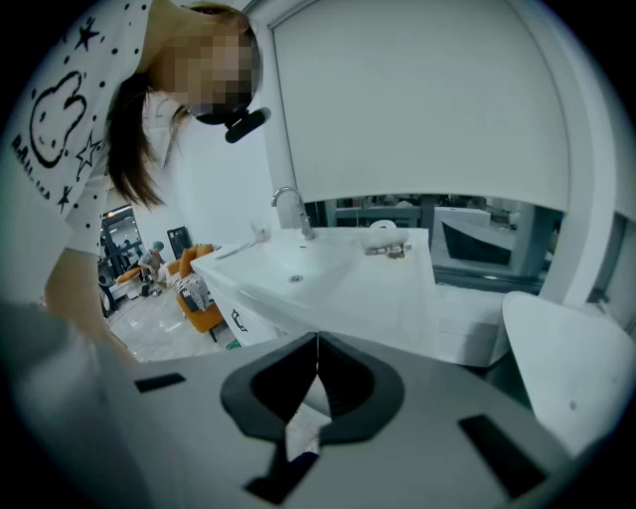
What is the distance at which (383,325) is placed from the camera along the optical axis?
20.6cm

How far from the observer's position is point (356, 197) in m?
0.71

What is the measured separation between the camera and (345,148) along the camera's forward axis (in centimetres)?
63.5

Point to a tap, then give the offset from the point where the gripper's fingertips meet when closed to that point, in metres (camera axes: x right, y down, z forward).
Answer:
(307, 231), offset (-0.044, -0.161, 0.538)

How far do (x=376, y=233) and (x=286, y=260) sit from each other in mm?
390

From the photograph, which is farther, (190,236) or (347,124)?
(190,236)

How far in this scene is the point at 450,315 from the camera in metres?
0.54

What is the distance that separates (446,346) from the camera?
0.44 metres

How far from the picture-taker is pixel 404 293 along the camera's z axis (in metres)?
0.27

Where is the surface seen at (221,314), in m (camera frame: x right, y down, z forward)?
(-0.788, 0.471, 1.039)

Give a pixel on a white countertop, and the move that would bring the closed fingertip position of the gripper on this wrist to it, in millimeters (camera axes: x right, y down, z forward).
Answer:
[379,289], offset (134, 19, 197)

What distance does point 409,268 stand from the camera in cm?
34.4

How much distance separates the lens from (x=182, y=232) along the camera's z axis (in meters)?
2.37

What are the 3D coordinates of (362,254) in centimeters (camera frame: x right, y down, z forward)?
(14.4, -0.7, 49.5)

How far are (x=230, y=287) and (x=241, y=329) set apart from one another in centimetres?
34.9

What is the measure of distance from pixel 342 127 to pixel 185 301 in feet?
4.73

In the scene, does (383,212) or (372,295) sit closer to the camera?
(372,295)

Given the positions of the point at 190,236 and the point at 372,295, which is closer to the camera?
the point at 372,295

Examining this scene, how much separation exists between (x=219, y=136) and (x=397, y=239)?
4.730ft
